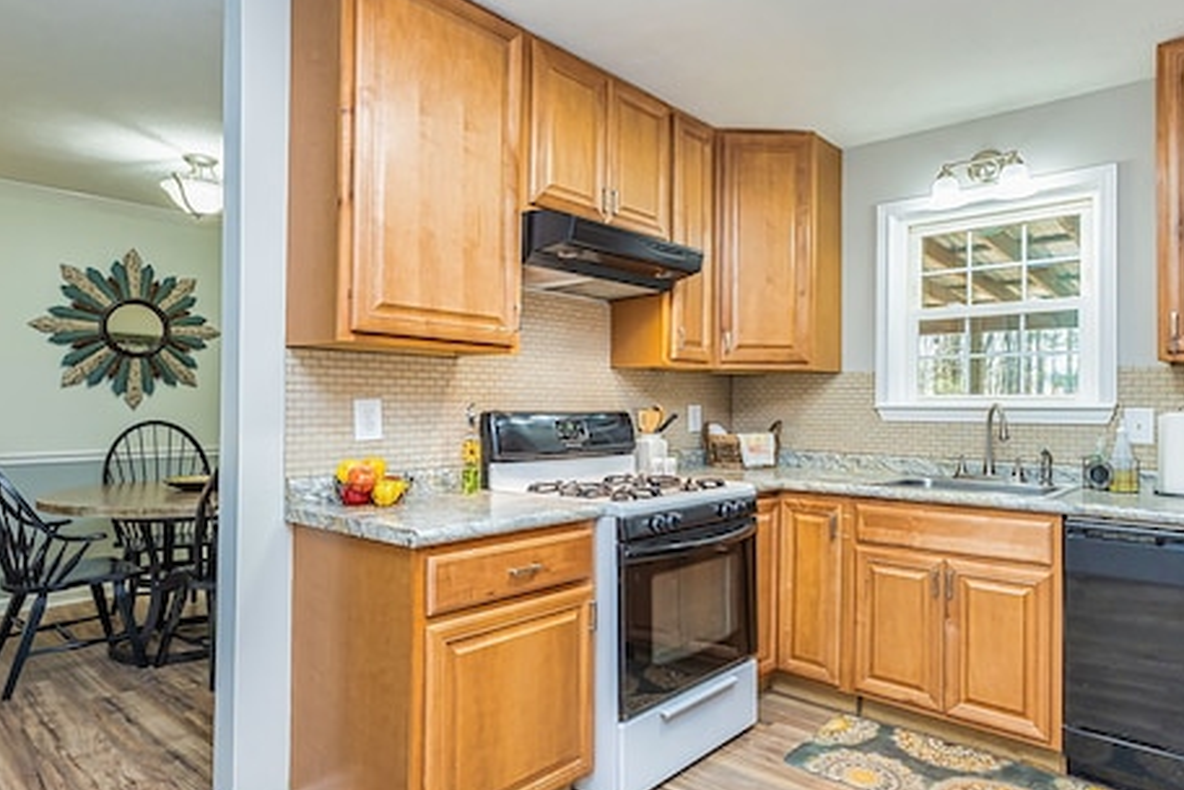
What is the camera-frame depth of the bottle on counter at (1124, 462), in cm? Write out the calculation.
Opposite edges: (1121, 422), (1120, 493)
Real size across the line of sight ≈ 24.5 cm
Size in pixels = √((1121 - 1120)² + (493 - 422)²) = 71 px
Focal length ≈ 780 px
Depth = focal length × real size / size in pixels = 780 × 24.5 / 71 = 269.2 cm
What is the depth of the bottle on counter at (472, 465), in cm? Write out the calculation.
Opposite edges: (471, 437), (471, 494)
Real size across the line of sight ≈ 19.0 cm
Size in pixels = 494 - 437 = 57 px
Depth = focal length × real size / size in pixels = 780 × 19.0 / 57 = 260.0 cm
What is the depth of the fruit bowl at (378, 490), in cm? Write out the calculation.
Opposite edges: (334, 490), (409, 490)
Real size across the line of sight ≈ 20.8 cm
Size in pixels = 409 - 334 = 75 px
Depth = focal length × real size / size in pixels = 780 × 20.8 / 75 = 216.3 cm
